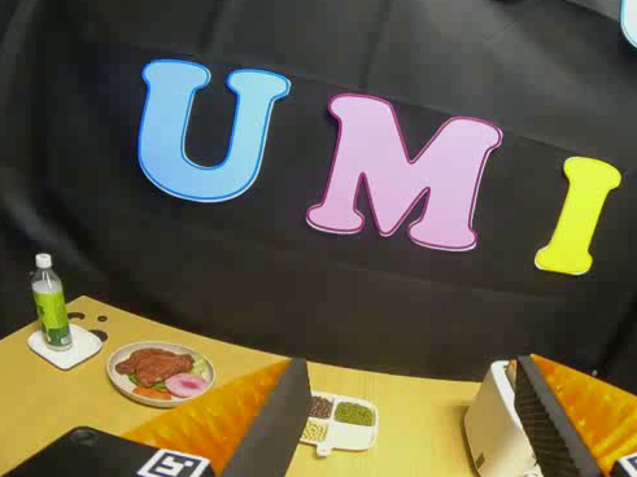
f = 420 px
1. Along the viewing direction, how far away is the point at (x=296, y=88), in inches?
32 inches
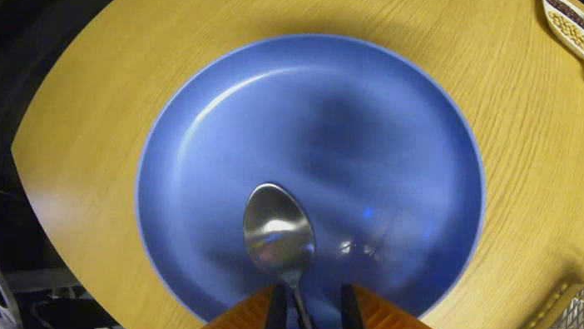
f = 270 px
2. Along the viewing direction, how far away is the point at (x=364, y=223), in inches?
6 inches
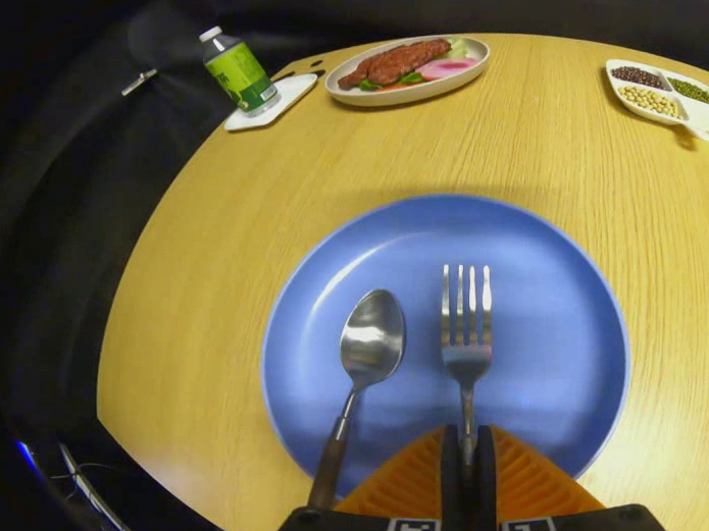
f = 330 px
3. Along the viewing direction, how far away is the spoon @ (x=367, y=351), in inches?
8 inches
